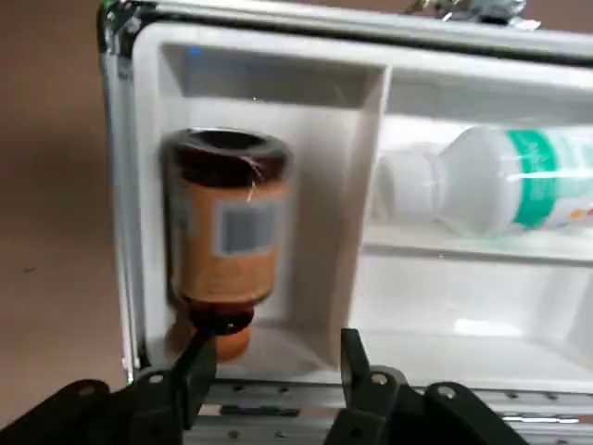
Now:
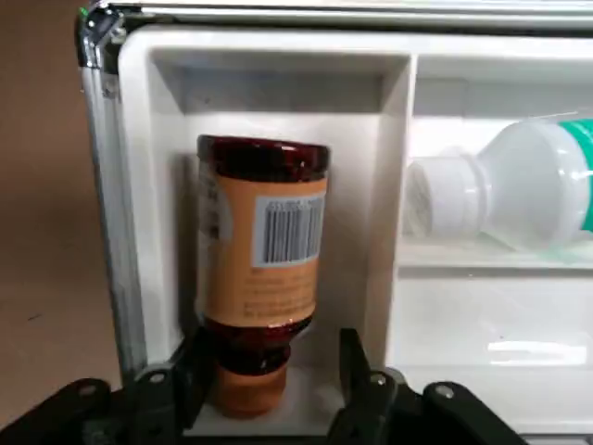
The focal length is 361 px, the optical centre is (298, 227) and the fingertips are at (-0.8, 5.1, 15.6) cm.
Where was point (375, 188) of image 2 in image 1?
[349, 175]
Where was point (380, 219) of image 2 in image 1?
[350, 203]
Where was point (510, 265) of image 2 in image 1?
[457, 249]
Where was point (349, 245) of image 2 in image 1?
[324, 223]
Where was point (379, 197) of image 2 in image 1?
[351, 183]
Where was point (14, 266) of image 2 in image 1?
[13, 219]
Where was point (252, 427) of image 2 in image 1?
[223, 373]
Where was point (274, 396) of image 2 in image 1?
[241, 349]
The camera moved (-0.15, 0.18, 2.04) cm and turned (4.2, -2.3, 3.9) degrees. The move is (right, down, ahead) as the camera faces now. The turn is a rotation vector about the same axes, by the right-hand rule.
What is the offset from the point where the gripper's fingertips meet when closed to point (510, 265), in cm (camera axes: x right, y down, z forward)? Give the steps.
In image 1: (457, 249)
Lens distortion: small
Corrected for the turn = (457, 249) rotated by (-4.2, 2.3, -3.9) degrees = (478, 265)
Shift in x = 478 - 510 = -32 px
Pixels from centre = 478 - 298 = 180 px
Depth = (focal length · move right - pixels from centre · move ahead) / shift = (361 · (-0.15) - 180 · 2.04) / (-32) = (-54.15 - 367.2) / (-32) = -421.35 / (-32) = 13.2 cm
Right of the camera = (x - centre x) · depth / focal length = (510 - 298) · 13.2 / 361 = 7.8 cm
Down from the camera = (y - centre y) · depth / focal length = (265 - 227) · 13.2 / 361 = 1.4 cm
From the fingertips = (right, down, depth) - fingertips = (7.8, 1.4, 13.2) - (-0.8, 5.1, 15.6) = (8.6, -3.7, -2.4) cm
Between the fingers? no
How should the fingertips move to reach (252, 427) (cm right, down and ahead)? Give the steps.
In image 1: (223, 373)
Lens distortion: small, but the shift is too small to rely on once the turn is undone
Depth ≈ 13.7 cm
Right of the camera = (x - centre x) · depth / focal length = (252 - 298) · 13.7 / 361 = -1.7 cm
Down from the camera = (y - centre y) · depth / focal length = (427 - 227) · 13.7 / 361 = 7.6 cm
From the fingertips = (right, down, depth) - fingertips = (-1.7, 7.6, 13.7) - (-0.8, 5.1, 15.6) = (-0.9, 2.5, -1.9) cm
Between the fingers? no
